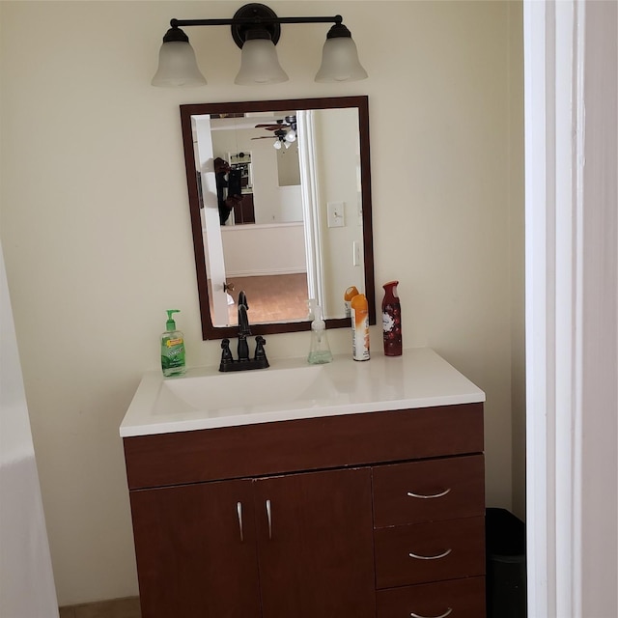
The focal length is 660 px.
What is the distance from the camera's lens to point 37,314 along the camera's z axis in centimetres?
217

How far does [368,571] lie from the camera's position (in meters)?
1.89

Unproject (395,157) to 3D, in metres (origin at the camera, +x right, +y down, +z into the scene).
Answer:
(0.29, -0.50, 2.21)

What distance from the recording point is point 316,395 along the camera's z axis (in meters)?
2.00

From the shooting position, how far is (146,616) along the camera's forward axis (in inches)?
72.3

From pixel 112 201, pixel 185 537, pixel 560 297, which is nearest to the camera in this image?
pixel 560 297

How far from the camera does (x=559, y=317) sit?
50 cm

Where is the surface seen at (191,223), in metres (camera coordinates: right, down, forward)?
(-0.38, -0.28, 2.16)

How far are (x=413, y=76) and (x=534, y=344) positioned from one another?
5.99 ft

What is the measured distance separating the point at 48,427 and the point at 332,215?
46.9 inches

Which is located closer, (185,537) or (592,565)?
(592,565)

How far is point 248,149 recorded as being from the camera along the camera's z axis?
2121 millimetres

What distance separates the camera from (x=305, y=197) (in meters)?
2.18

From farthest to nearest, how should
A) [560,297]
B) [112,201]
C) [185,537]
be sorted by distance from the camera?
[112,201] > [185,537] > [560,297]

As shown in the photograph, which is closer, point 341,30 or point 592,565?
point 592,565

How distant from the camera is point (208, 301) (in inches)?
86.9

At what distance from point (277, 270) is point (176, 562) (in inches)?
37.1

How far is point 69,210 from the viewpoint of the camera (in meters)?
2.12

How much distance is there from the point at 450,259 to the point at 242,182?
756 mm

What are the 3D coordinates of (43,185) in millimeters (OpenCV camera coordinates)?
(-839, -390, 2102)

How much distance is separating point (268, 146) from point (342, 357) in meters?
0.74

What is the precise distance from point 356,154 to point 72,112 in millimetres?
908

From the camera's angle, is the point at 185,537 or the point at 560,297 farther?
the point at 185,537
